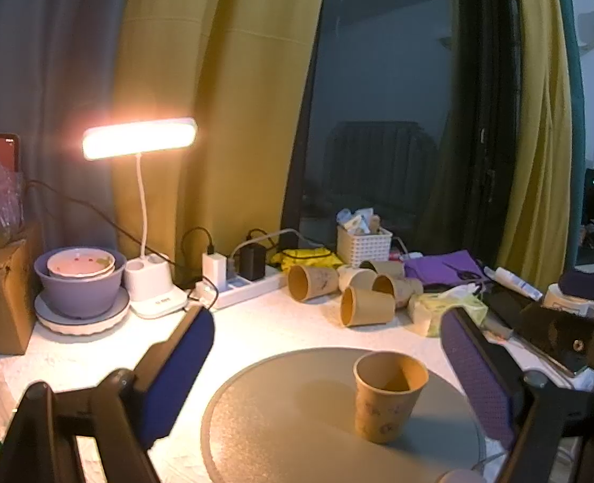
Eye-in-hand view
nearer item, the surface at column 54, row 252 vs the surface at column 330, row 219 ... The surface at column 54, row 252
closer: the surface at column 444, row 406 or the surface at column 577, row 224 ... The surface at column 444, row 406
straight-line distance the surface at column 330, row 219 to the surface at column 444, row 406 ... 0.592 m
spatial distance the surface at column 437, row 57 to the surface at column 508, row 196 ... 0.624 m
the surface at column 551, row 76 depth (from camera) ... 0.879 m
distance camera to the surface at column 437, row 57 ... 1.050 m
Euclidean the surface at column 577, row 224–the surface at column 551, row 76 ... 0.610 m
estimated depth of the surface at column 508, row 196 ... 1.066 m
